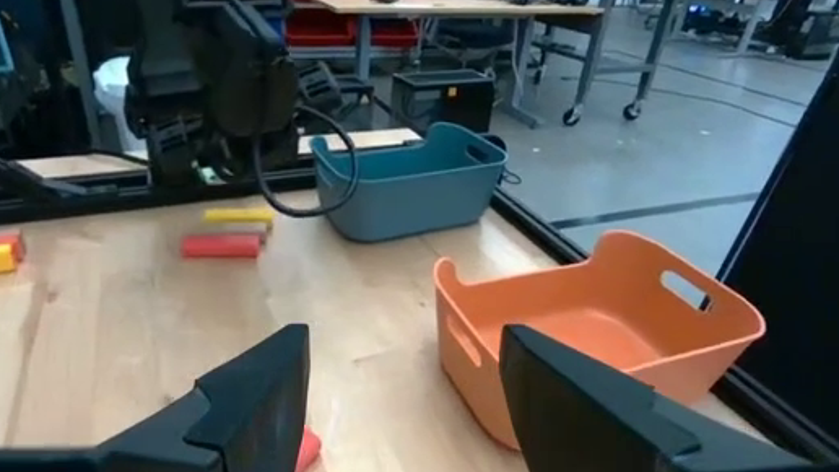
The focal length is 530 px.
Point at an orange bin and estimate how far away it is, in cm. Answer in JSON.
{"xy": [600, 303], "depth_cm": 46.0}
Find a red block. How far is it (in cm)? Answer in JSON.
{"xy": [314, 441], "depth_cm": 33.0}
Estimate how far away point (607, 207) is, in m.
2.56
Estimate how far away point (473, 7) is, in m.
3.11
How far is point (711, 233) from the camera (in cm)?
237.5
